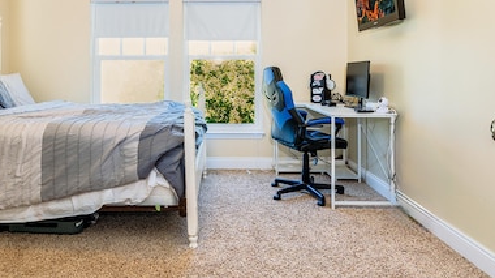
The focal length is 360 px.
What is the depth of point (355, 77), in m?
3.312
